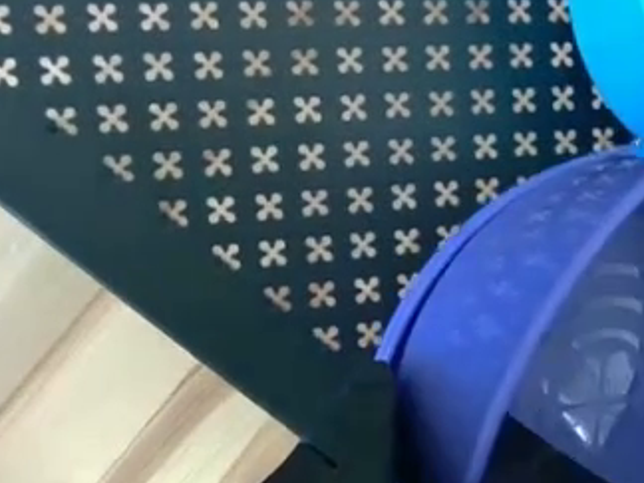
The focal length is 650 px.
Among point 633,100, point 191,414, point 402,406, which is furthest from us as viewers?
point 191,414

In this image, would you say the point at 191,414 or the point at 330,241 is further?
the point at 191,414

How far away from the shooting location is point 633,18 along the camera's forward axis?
0.403ft

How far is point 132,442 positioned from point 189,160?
197 mm

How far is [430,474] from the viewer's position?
83 mm

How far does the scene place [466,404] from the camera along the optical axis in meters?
0.079

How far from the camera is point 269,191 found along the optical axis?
0.157m

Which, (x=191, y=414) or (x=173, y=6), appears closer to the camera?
(x=173, y=6)

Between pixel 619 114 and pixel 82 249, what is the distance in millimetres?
130

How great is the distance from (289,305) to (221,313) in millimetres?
16

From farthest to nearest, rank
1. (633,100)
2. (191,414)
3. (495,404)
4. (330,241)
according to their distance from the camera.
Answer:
(191,414)
(330,241)
(633,100)
(495,404)

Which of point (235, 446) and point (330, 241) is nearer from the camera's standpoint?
point (330, 241)

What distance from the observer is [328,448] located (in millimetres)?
73

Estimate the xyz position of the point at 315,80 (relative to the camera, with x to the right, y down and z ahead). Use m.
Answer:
(-0.001, -0.039, 0.158)

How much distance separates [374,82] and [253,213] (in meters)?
0.044

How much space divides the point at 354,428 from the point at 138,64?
0.352 feet

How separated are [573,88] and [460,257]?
86mm

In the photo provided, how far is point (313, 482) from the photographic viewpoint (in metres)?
0.065

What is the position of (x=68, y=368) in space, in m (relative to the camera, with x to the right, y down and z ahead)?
(-0.116, 0.059, 0.299)

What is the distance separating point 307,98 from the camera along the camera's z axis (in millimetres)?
158

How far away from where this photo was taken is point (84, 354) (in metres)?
0.299

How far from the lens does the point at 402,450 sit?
9.4 centimetres

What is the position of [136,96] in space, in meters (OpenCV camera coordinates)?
(-0.042, -0.033, 0.152)
